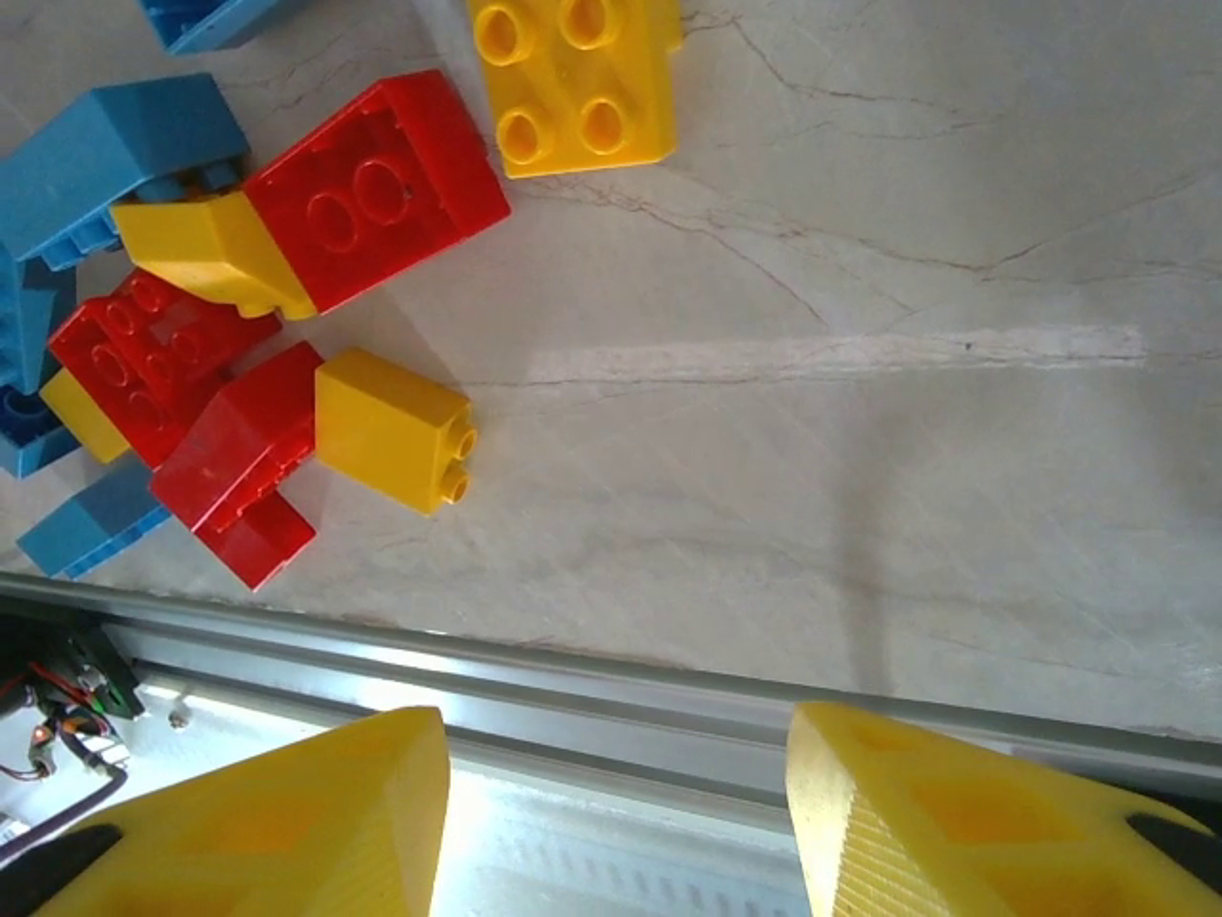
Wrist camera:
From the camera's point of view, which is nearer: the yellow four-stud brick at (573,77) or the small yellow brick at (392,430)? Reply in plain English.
Of the small yellow brick at (392,430) and the yellow four-stud brick at (573,77), the one nearer the lens is the yellow four-stud brick.
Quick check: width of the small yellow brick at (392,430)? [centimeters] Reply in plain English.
The span of the small yellow brick at (392,430) from edge to edge is 4 centimeters.
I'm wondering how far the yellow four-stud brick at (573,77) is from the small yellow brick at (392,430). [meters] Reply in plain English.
Measured in 3D, the distance from the small yellow brick at (392,430) to the yellow four-stud brick at (573,77) is 0.10 meters.
